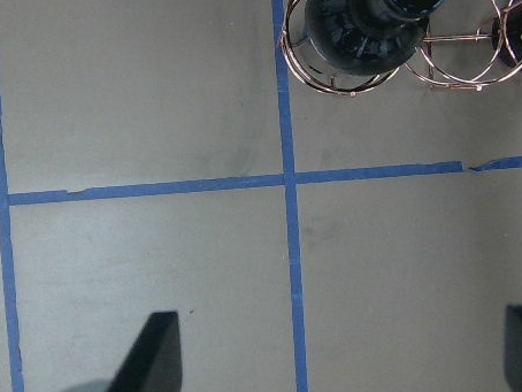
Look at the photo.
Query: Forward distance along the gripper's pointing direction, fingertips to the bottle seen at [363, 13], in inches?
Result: 4.5 in
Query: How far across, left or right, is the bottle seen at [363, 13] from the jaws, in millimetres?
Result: 20 mm to the right
